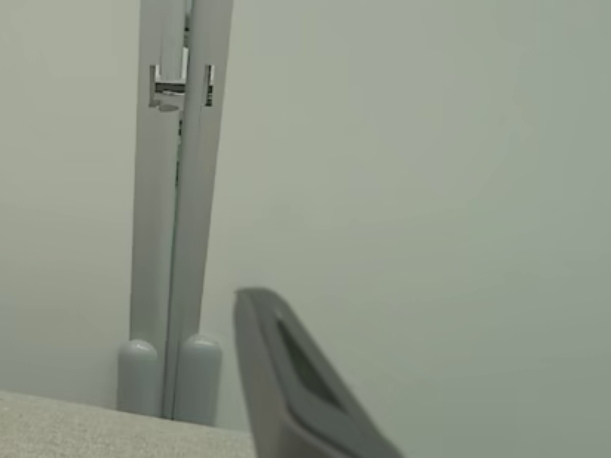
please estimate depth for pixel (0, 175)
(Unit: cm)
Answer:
approx. 61.3 centimetres
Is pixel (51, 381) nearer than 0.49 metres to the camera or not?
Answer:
no
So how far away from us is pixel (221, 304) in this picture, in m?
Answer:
approx. 0.684 metres
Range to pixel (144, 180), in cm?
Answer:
approx. 62.7 centimetres
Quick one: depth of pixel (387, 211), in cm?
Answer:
approx. 65.9 centimetres
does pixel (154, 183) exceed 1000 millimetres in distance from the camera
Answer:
no
